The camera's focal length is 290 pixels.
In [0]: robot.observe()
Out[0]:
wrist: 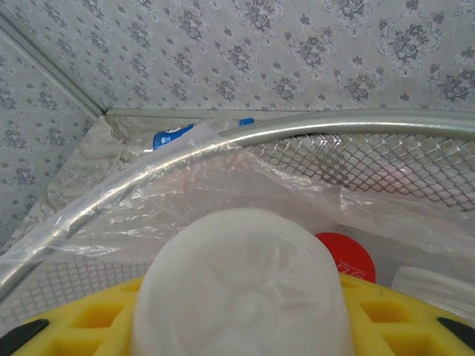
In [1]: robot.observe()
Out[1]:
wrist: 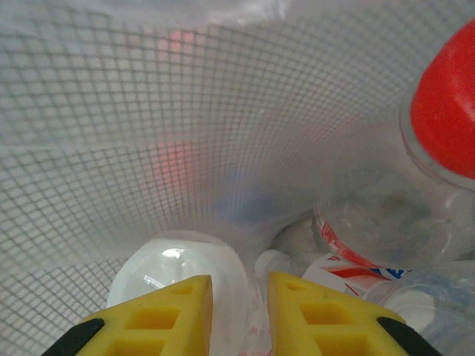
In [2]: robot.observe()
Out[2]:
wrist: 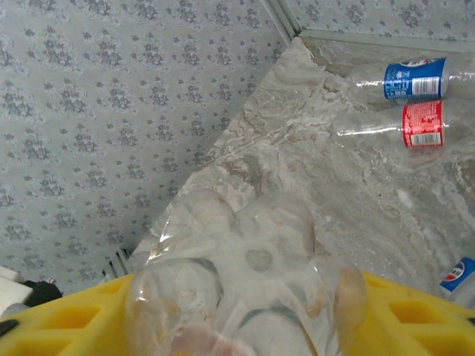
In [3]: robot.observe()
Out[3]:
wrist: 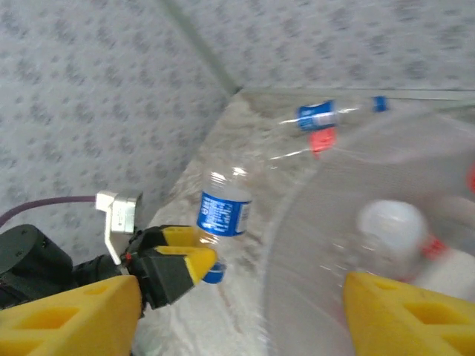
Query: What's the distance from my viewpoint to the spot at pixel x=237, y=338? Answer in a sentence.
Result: The distance from the camera to the spot at pixel x=237, y=338 comes out to 50.1 centimetres.
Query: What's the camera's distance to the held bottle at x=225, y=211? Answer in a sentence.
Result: From the viewpoint of this photo, the held bottle at x=225, y=211 is 30.4 centimetres away.
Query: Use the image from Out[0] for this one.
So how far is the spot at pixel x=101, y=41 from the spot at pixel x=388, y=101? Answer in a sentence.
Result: The estimated distance from the spot at pixel x=388, y=101 to the spot at pixel x=101, y=41 is 51.6 centimetres.
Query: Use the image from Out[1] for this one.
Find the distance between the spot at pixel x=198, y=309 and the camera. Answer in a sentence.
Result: The spot at pixel x=198, y=309 is at a depth of 6.8 centimetres.
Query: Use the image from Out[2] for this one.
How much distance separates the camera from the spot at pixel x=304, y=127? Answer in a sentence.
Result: Seen from the camera, the spot at pixel x=304, y=127 lies at a depth of 57.6 centimetres.
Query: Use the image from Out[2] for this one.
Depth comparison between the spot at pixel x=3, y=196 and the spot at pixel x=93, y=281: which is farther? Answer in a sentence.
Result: Of the spot at pixel x=3, y=196 and the spot at pixel x=93, y=281, the one farther from the camera is the spot at pixel x=93, y=281.
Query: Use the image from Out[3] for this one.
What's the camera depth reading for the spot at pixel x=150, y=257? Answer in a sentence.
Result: The range from the camera to the spot at pixel x=150, y=257 is 29.7 centimetres.
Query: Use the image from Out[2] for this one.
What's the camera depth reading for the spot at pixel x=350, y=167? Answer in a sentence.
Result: The depth of the spot at pixel x=350, y=167 is 48.2 centimetres.
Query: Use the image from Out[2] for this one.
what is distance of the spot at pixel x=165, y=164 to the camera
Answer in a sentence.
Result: Looking through the camera, the spot at pixel x=165, y=164 is about 72.6 centimetres away.
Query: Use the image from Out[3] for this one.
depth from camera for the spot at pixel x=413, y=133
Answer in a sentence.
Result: The spot at pixel x=413, y=133 has a depth from the camera of 22.3 centimetres.
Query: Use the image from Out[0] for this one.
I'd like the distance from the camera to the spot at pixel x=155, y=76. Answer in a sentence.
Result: The depth of the spot at pixel x=155, y=76 is 57.7 centimetres.
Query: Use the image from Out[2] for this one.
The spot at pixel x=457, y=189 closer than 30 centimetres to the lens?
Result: Nope.
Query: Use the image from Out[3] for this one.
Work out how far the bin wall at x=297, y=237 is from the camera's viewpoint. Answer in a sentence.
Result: Looking through the camera, the bin wall at x=297, y=237 is about 25.0 centimetres away.
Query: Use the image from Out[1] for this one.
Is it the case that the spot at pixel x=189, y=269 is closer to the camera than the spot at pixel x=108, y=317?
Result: Nope.
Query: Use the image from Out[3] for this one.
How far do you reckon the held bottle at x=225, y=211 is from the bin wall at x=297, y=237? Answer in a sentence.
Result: distance from the held bottle at x=225, y=211 to the bin wall at x=297, y=237 is roughly 8.5 centimetres
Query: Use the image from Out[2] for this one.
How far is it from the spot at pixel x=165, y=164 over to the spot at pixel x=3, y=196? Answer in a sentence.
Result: Between the spot at pixel x=165, y=164 and the spot at pixel x=3, y=196, the distance is 32.7 centimetres.
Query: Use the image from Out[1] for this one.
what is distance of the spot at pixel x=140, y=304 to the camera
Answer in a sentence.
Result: Relative to the camera, the spot at pixel x=140, y=304 sits at a depth of 7.0 centimetres.
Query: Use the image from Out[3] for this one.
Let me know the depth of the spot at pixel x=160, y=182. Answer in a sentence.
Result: The range from the camera to the spot at pixel x=160, y=182 is 86.6 centimetres.
